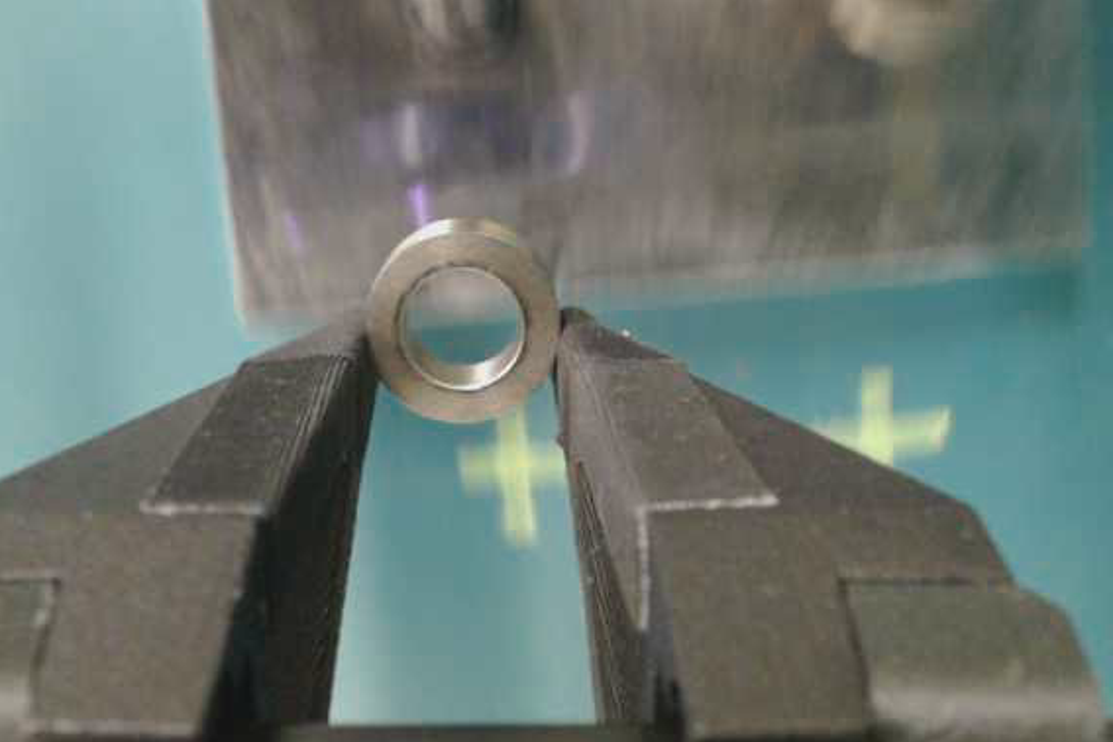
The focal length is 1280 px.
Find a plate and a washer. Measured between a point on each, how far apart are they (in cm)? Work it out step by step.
Plate: pixel (642, 65), depth ~ 22.3 cm
Washer: pixel (462, 318), depth ~ 23.3 cm
Offset across the image ~ 5.4 cm
Depth offset = 23.3 - 22.3 = 1.0 cm
Distance = sqrt(offset across the image**2 + depth offset**2) = sqrt(5.4**2 + 1.0**2) = 5.5 cm
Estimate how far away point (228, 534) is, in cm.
9.0
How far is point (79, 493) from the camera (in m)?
0.092
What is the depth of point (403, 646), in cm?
26.2
